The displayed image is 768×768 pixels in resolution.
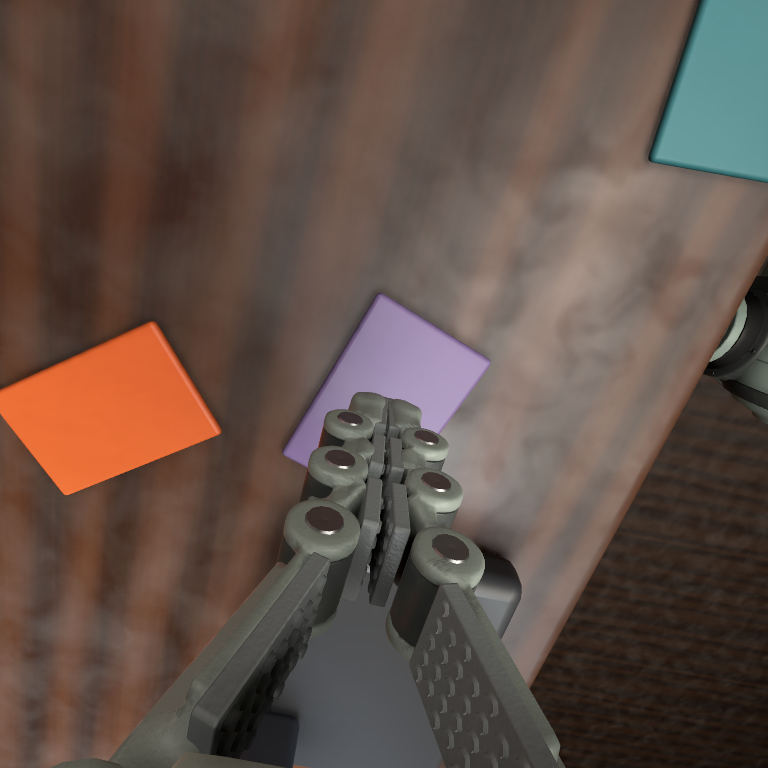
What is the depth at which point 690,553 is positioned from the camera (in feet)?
4.01

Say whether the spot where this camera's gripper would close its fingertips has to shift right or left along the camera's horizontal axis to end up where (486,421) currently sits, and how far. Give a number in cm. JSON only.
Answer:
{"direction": "right", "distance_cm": 5.5}

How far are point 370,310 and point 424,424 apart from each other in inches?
2.52

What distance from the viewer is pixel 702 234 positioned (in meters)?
0.20

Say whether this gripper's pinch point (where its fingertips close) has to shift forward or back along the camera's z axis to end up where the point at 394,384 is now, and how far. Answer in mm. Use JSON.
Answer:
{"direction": "forward", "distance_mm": 72}

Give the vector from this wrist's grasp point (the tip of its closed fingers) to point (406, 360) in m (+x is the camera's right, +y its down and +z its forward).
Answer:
(0.012, -0.032, 0.068)

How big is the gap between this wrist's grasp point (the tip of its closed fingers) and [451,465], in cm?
10.4

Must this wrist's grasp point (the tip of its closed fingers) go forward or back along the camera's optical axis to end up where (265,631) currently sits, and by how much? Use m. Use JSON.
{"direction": "back", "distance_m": 0.084}

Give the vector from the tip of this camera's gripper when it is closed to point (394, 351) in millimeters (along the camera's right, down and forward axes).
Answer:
(7, -36, 66)

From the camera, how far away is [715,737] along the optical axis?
148.6 cm

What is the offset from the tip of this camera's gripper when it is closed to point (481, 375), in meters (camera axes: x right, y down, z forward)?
(0.049, -0.025, 0.071)

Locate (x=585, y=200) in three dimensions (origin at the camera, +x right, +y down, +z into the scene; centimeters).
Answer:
(8.8, -8.0, 19.5)

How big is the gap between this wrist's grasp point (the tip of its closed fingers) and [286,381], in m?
0.09

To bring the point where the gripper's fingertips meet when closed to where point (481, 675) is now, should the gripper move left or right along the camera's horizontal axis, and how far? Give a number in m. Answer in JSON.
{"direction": "right", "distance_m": 0.016}

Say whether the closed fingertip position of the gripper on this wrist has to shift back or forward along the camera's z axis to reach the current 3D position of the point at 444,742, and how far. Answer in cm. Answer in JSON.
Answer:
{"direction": "back", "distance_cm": 7.4}

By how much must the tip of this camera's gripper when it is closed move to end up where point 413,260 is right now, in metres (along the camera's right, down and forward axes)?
(0.015, -0.077, 0.056)

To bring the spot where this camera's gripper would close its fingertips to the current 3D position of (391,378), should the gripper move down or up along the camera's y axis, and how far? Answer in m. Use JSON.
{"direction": "up", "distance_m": 0.023}

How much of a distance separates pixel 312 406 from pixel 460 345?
7.9 cm

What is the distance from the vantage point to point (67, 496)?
251 mm
